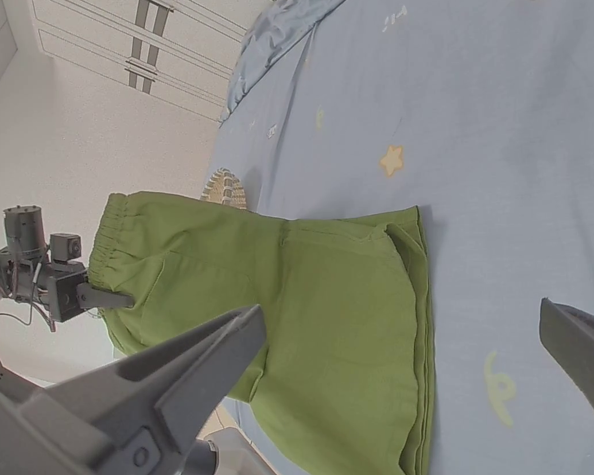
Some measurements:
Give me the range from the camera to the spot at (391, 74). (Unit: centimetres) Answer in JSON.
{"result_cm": 32.1}
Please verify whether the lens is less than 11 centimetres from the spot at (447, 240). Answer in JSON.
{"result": false}
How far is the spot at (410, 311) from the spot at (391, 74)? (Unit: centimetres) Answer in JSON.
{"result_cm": 28.1}
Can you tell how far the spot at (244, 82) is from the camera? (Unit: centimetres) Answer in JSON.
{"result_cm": 103.5}
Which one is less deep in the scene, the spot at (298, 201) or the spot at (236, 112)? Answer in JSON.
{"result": "spot at (298, 201)"}
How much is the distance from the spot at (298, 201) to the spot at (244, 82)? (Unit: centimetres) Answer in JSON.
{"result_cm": 78.5}
